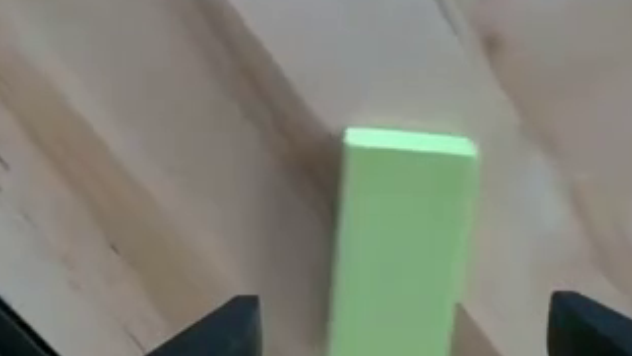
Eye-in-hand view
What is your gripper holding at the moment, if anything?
Nothing
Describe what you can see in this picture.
A light green rectangular block is on a pale wooden surface with brown grain, with dark gripper fingertips visible at the bottom edge of the view.
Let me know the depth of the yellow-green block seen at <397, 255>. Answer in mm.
151mm
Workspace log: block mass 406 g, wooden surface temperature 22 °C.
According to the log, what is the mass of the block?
406 g
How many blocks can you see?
One
